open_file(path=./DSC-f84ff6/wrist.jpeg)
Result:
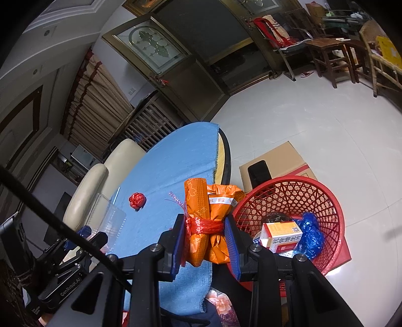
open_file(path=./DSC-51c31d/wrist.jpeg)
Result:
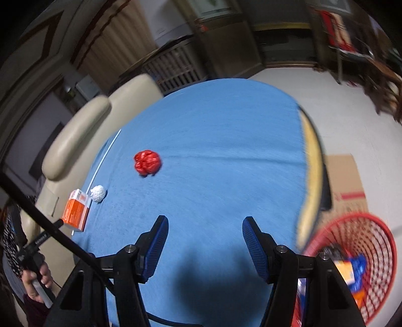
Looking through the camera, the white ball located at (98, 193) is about 39.5 centimetres away.
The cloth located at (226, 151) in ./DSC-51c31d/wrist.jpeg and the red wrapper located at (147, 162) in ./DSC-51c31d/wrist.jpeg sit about 18.2 centimetres from each other.
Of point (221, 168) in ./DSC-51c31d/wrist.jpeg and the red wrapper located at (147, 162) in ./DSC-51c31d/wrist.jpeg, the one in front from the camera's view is point (221, 168) in ./DSC-51c31d/wrist.jpeg.
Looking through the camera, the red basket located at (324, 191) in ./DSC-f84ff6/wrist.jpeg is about 23.1 centimetres away.
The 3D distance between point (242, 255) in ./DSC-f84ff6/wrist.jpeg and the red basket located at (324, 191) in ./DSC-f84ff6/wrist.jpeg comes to 26.7 centimetres.
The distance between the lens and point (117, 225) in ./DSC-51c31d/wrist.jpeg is 32.4 centimetres.
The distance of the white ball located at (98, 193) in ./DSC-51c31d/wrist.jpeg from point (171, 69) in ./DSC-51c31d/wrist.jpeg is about 213.2 centimetres.
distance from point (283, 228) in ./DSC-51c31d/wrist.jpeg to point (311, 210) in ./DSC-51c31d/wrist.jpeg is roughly 5.0 centimetres
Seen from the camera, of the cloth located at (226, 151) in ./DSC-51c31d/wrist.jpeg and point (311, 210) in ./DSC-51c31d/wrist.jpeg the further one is the cloth located at (226, 151) in ./DSC-51c31d/wrist.jpeg.
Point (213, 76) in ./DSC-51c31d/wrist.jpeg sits 175.4 centimetres from the camera.
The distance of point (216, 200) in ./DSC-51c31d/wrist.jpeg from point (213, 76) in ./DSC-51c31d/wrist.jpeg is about 203.9 centimetres.
